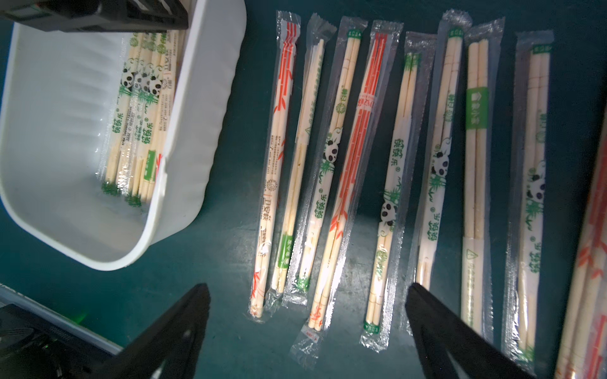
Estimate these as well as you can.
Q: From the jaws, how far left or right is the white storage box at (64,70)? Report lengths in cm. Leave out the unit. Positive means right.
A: -23.7
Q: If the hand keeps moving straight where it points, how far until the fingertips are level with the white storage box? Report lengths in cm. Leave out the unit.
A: 16.8
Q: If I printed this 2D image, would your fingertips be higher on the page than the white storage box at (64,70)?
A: no
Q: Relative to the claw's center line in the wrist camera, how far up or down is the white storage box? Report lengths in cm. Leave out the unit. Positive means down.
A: -8.5
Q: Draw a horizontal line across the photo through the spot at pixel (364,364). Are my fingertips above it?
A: yes
